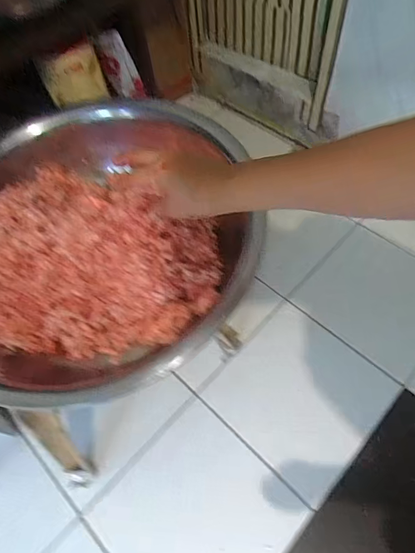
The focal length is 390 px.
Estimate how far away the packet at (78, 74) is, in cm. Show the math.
Edges: (70, 48), (90, 102)
Real size ≈ 13.3 cm
Size in pixels = √((90 - 70)² + (102 - 48)²) = 58 px
Distance from the camera = focal length · real size / size in pixels = 390 · 13.3 / 58 = 89.4 cm
